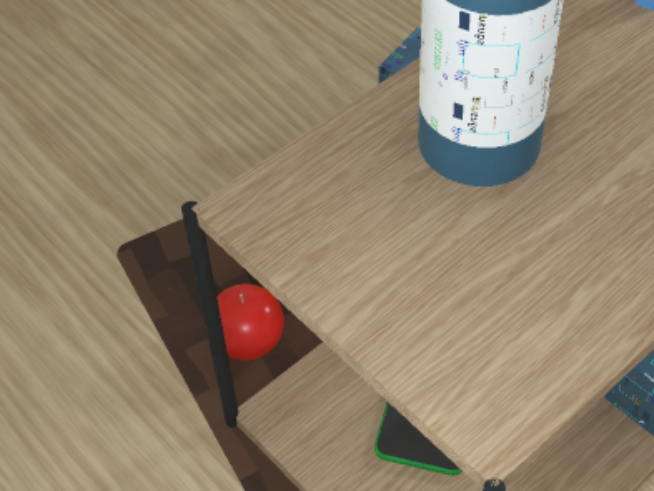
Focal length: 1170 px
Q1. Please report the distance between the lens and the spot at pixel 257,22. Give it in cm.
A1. 134.9 centimetres

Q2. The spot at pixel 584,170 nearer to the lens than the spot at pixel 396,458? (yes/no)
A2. yes

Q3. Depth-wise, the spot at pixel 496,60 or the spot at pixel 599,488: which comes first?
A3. the spot at pixel 496,60

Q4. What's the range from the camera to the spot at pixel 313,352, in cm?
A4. 105.4 centimetres

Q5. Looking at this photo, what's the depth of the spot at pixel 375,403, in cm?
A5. 101.9 centimetres

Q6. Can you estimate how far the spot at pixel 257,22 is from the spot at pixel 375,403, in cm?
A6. 52.8 centimetres

